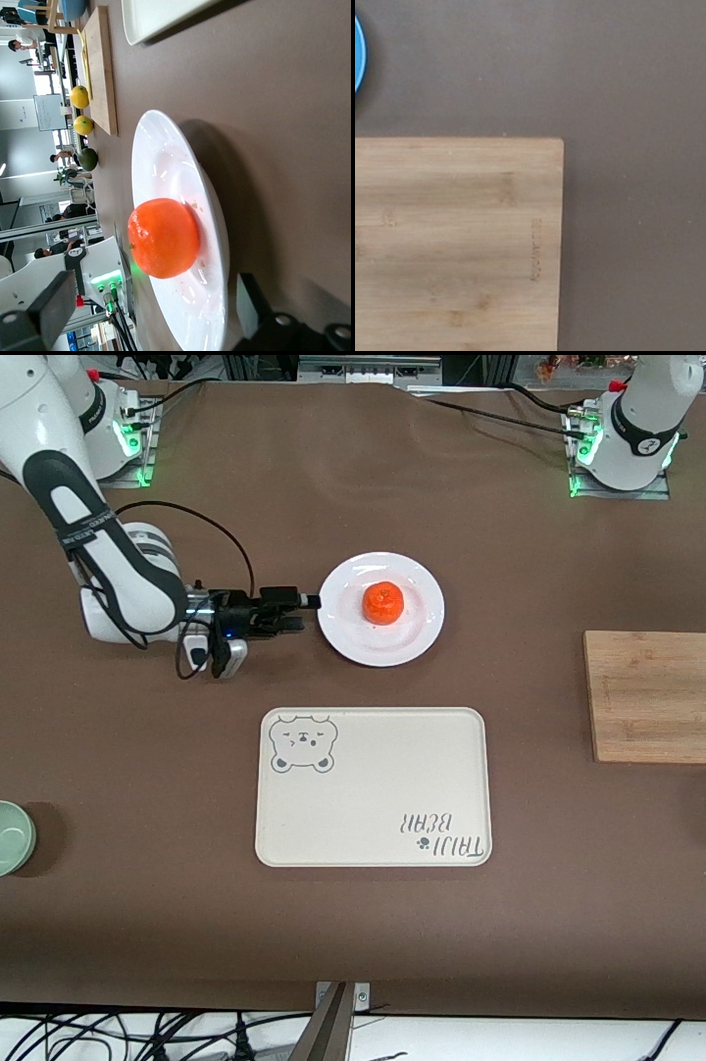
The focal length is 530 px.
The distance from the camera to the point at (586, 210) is 57.5 centimetres.
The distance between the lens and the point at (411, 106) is 52.9 centimetres.
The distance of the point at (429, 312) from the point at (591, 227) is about 19.6 centimetres.
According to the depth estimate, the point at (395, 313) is 54.8 centimetres from the camera.
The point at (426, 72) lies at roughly 52.6 centimetres from the camera.
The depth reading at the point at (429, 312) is 55.4 centimetres.
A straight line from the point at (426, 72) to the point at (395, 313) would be 25.3 centimetres long.
